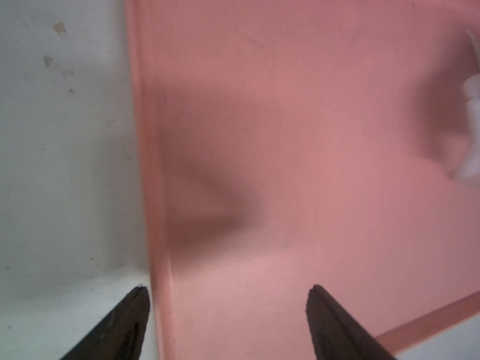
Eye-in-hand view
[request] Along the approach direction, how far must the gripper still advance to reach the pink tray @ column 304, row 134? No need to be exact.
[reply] 6 cm
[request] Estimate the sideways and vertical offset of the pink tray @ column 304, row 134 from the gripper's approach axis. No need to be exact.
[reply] 5 cm right, 5 cm up
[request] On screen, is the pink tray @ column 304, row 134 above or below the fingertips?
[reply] above
